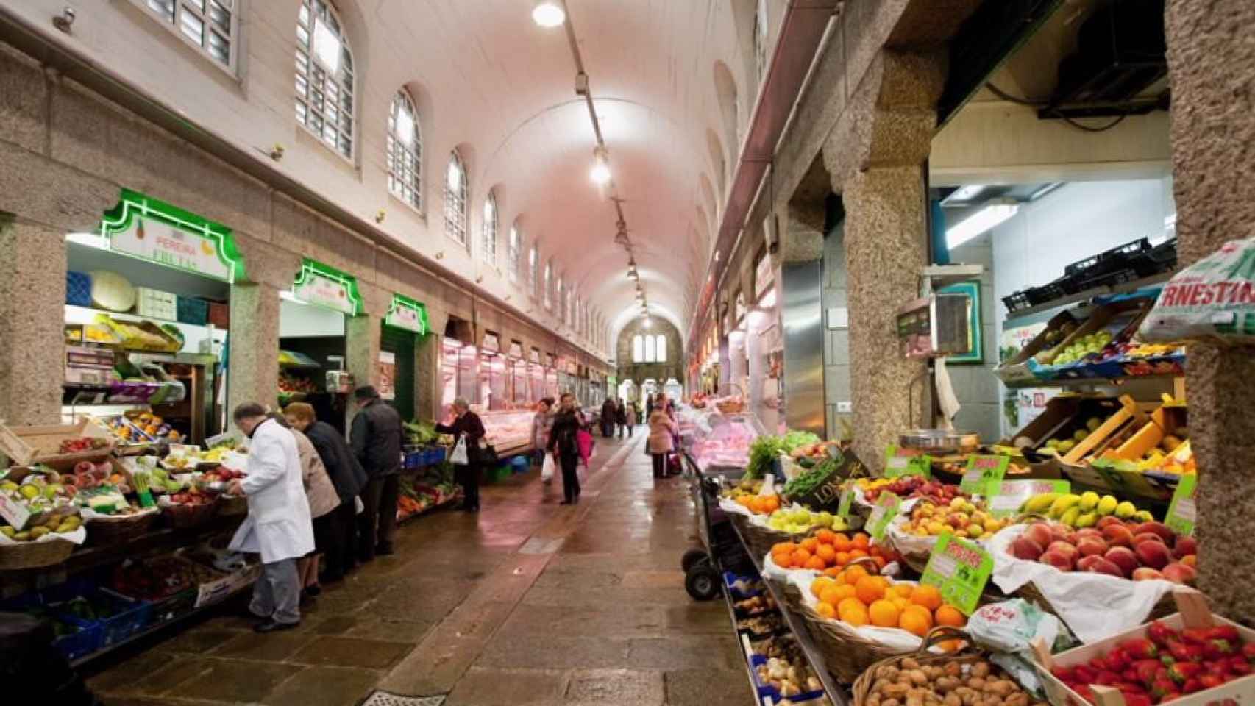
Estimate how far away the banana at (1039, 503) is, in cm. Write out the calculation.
Opposite edges: (1019, 511), (1064, 495)
Actual span ≈ 18.1 cm
Span in pixels = √((1064 − 1019)² + (511 − 495)²) = 48 px
Focal length ≈ 650 px
Distance from the camera = focal length × actual span / span in pixels = 650 × 18.1 / 48 = 245.1 cm
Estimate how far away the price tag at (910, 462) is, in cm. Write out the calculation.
Opposite edges: (885, 461), (931, 462)
Actual span ≈ 25.6 cm
Span in pixels = √((931 − 885)² + (462 − 461)²) = 46 px
Distance from the camera = focal length × actual span / span in pixels = 650 × 25.6 / 46 = 361.7 cm
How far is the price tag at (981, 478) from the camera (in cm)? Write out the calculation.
Opposite edges: (961, 490), (1008, 456)
Actual span ≈ 26.5 cm
Span in pixels = √((1008 − 961)² + (490 − 456)²) = 58 px
Distance from the camera = focal length × actual span / span in pixels = 650 × 26.5 / 58 = 297.0 cm
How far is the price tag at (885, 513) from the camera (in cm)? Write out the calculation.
Opposite edges: (896, 495), (869, 535)
Actual span ≈ 21.0 cm
Span in pixels = √((896 − 869)² + (535 − 495)²) = 48 px
Distance from the camera = focal length × actual span / span in pixels = 650 × 21.0 / 48 = 284.4 cm
